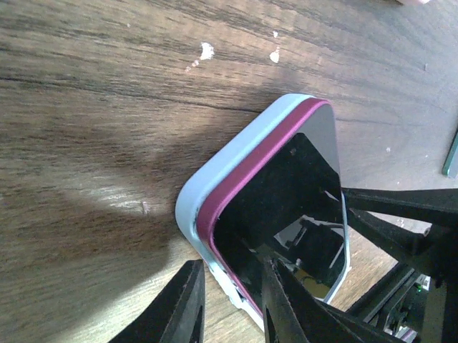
Operator: Compute the lateral displacement of the phone from the center of the fingertips.
Robot: Roughly 1.1 cm right for the phone.
Operator: Please tell me if, in the camera image, the end effector must shift up or down to be aimed at the phone.
Robot: Up, in its own frame.
Operator: how much further forward from the gripper tips to the phone
Robot: Looks like 1.3 cm.
